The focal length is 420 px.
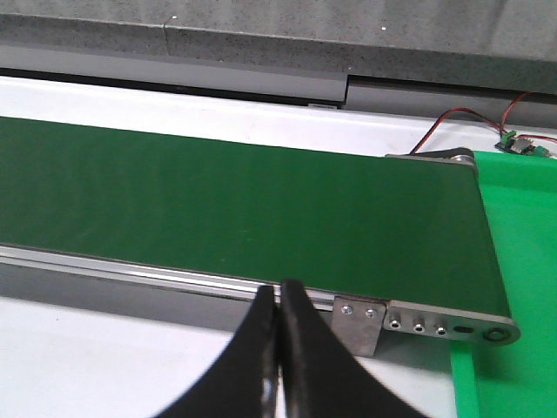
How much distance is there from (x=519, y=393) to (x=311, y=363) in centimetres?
29.1

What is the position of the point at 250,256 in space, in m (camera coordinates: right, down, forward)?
(-0.023, 0.041, 0.306)

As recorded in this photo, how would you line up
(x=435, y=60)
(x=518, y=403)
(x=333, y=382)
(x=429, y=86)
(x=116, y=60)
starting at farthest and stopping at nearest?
(x=116, y=60) → (x=429, y=86) → (x=435, y=60) → (x=518, y=403) → (x=333, y=382)

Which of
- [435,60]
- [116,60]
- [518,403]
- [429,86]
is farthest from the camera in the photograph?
[116,60]

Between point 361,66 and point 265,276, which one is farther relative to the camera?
point 361,66

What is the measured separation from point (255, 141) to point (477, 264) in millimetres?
287

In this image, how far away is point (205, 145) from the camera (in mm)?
393

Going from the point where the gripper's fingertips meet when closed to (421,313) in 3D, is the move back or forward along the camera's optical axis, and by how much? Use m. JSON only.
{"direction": "forward", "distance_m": 0.155}

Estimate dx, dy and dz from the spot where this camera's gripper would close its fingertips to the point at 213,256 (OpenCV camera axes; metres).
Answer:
(-0.050, 0.009, 0.189)

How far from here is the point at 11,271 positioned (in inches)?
14.00

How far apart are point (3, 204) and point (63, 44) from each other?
0.277 metres

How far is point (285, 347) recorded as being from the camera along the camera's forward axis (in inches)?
3.54

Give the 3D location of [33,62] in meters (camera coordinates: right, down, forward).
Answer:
(-0.332, -0.184, 0.575)

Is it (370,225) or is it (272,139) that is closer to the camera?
(370,225)

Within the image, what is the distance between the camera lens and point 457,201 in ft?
1.110

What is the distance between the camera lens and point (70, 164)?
1.241 ft

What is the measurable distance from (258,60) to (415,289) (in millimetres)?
330

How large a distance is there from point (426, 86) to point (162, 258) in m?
0.364

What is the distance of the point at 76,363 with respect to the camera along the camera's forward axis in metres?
0.330

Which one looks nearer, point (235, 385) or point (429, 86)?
point (235, 385)

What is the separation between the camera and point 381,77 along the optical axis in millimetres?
482

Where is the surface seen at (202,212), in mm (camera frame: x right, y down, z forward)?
(-63, 10, 336)

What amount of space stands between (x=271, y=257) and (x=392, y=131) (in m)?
0.274

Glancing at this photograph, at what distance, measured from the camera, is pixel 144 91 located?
0.568 m

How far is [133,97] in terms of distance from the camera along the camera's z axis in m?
0.559

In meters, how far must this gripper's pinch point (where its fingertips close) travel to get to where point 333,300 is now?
0.175

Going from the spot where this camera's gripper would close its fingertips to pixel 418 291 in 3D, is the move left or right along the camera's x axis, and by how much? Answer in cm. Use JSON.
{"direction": "right", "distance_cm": 8.9}
